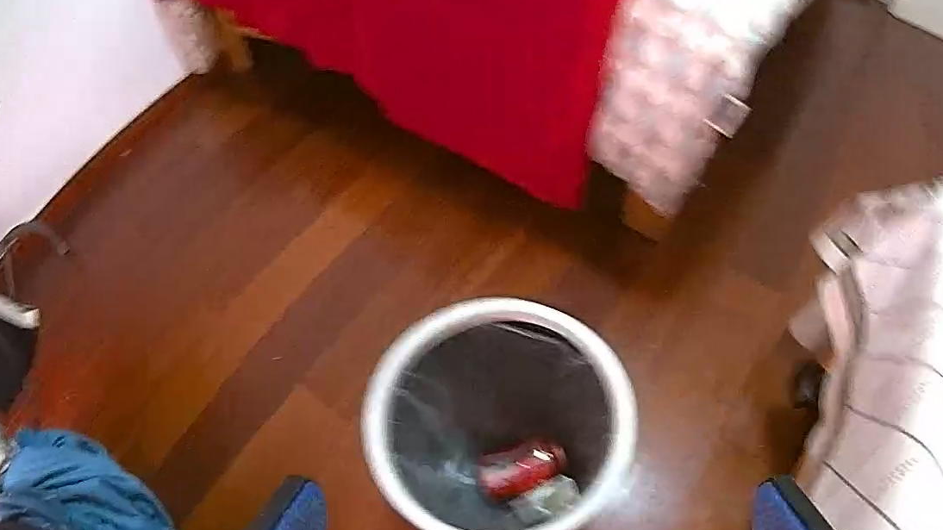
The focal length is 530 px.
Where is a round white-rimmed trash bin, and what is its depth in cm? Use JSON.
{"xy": [487, 374], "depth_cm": 59.6}
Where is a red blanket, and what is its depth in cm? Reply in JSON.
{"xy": [482, 59], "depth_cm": 72.4}
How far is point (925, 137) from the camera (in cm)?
114.0
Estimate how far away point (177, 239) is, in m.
0.954
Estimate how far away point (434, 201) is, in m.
0.975
